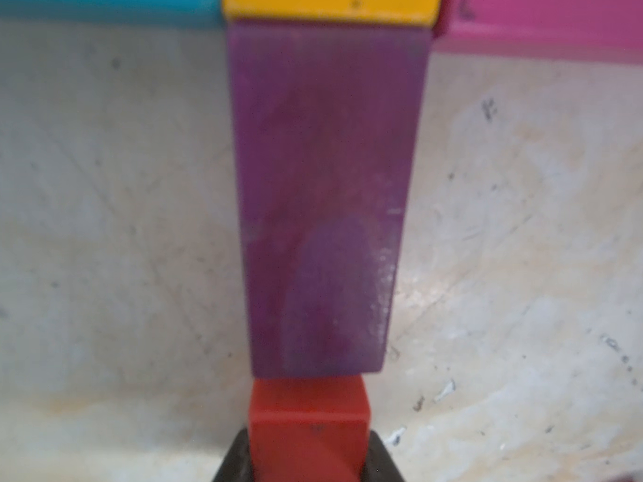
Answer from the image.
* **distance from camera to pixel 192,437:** 84 millimetres.
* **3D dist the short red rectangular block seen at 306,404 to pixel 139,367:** 42 millimetres.
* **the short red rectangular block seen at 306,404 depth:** 68 millimetres.
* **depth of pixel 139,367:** 73 millimetres.
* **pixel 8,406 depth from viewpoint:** 71 millimetres.
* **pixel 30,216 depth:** 56 millimetres.
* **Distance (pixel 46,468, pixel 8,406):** 23 millimetres.
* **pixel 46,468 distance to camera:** 80 millimetres.
